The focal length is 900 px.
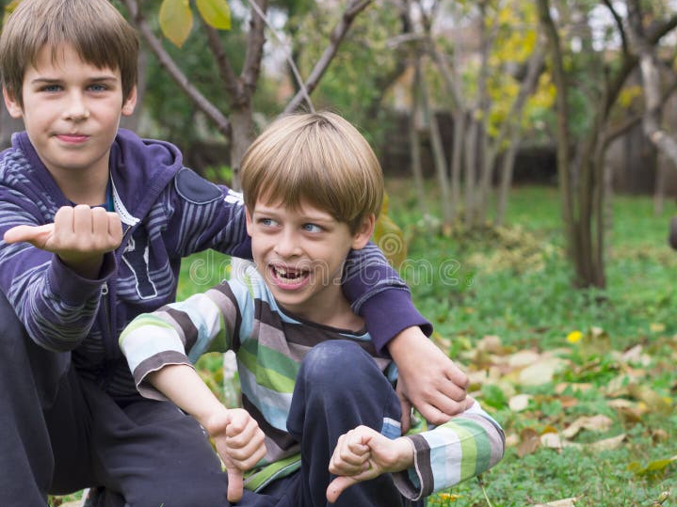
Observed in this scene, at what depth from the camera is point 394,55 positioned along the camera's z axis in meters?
7.01

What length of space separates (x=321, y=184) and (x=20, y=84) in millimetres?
654

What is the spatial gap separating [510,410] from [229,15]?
1435 mm

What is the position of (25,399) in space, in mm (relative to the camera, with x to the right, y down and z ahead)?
(-565, 264, 1616)

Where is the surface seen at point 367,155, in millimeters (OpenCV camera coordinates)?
(56, -189, 1730)

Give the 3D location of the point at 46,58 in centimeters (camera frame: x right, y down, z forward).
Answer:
(-56, -38, 173)

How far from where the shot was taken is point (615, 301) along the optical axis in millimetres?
4392

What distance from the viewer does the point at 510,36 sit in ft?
23.1

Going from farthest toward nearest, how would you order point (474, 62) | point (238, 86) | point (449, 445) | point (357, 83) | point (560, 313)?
point (474, 62) → point (357, 83) → point (560, 313) → point (238, 86) → point (449, 445)

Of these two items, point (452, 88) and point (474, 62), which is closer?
point (452, 88)

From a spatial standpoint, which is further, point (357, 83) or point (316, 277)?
point (357, 83)

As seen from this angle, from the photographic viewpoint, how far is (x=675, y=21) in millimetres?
3737

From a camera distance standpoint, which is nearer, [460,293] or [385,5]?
[460,293]

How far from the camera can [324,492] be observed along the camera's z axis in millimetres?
1537

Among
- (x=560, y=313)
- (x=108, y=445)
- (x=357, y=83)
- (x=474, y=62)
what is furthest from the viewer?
(x=474, y=62)

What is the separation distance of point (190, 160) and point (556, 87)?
21.4 ft

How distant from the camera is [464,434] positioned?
60.3 inches

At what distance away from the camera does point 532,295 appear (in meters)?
4.66

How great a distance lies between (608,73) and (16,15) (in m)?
3.31

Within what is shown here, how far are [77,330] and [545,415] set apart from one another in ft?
5.47

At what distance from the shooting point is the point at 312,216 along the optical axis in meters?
1.66

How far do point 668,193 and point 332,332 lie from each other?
12987mm

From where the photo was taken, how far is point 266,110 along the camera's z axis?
8.64m
